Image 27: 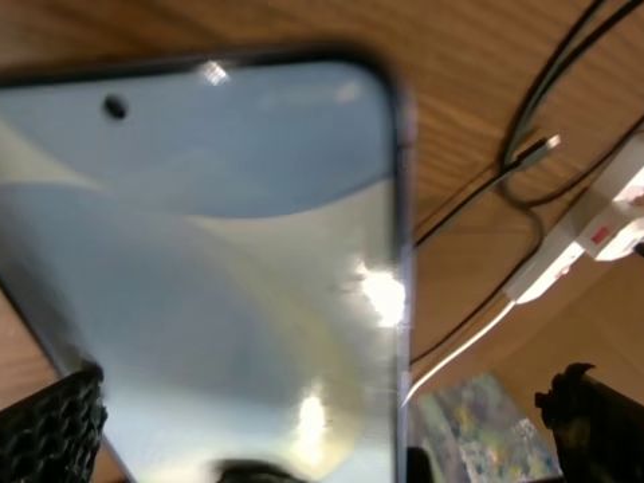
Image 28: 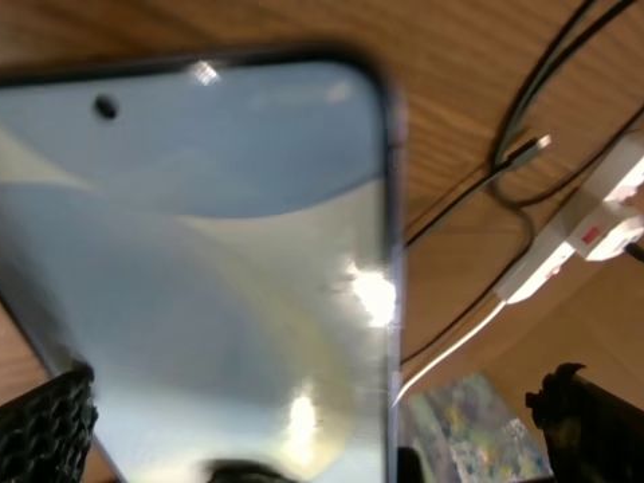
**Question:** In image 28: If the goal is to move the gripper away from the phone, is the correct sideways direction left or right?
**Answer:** right

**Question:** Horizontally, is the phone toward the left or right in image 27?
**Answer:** left

